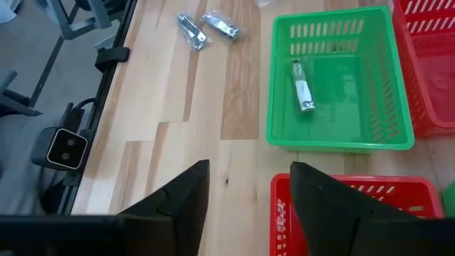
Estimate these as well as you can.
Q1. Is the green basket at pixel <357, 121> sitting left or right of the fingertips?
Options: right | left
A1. right

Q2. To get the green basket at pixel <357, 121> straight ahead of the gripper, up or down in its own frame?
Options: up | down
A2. down

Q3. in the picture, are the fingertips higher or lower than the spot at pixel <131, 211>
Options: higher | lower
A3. higher

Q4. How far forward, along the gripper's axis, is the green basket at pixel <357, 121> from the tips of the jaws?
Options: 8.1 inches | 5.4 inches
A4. 5.4 inches

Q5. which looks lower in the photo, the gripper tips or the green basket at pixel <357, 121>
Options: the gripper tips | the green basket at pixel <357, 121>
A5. the gripper tips

